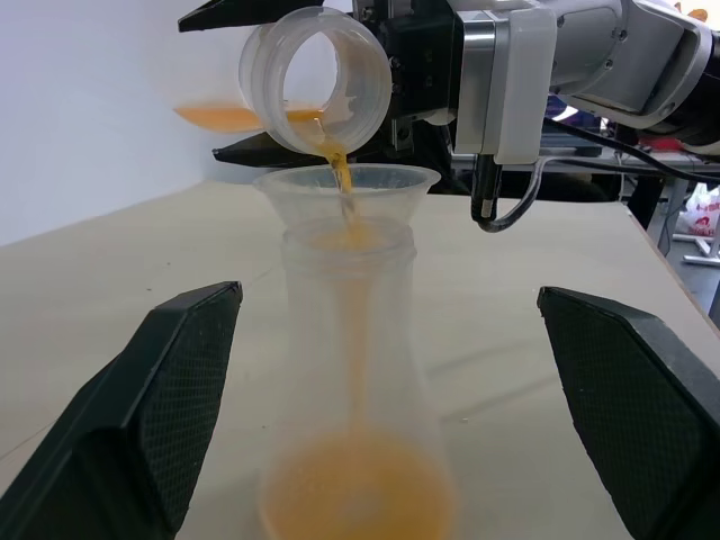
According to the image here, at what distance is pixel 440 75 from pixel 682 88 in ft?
0.57

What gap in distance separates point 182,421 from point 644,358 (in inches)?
2.83

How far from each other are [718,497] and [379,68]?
0.15 meters

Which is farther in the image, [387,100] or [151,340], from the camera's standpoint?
[387,100]

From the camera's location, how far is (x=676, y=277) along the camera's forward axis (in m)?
0.48

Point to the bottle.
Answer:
(350, 371)

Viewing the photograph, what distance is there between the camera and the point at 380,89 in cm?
16.5

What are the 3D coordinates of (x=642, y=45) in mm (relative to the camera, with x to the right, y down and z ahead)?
(158, -127, 244)

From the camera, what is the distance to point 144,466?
6.0 centimetres

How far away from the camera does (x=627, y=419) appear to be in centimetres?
7.0

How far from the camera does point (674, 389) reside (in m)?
0.06

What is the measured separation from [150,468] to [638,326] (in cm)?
7.8

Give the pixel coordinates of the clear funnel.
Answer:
(345, 188)

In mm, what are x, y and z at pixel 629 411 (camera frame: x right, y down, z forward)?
(43, 22, 70)

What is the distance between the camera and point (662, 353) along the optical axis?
66 millimetres

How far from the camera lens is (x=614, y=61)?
0.25 metres

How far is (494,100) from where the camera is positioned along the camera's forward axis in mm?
168

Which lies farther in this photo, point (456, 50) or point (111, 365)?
point (456, 50)

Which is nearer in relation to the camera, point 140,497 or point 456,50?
point 140,497
